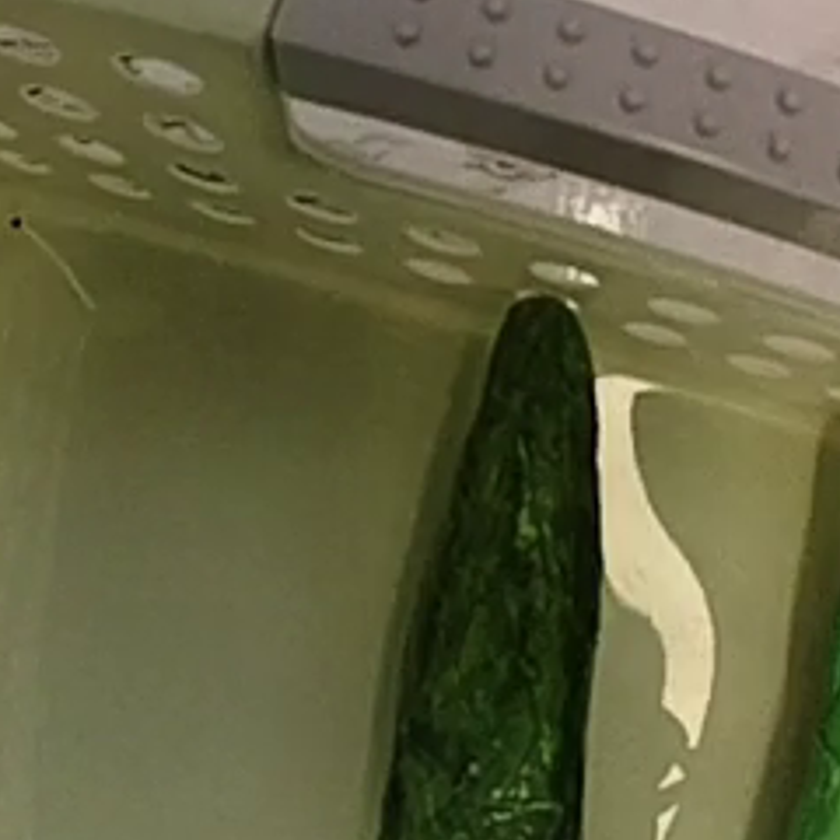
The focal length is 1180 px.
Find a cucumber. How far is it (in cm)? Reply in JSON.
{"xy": [498, 666], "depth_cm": 14.2}
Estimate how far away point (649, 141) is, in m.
0.093
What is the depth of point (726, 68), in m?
0.093
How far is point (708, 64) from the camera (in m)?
0.093
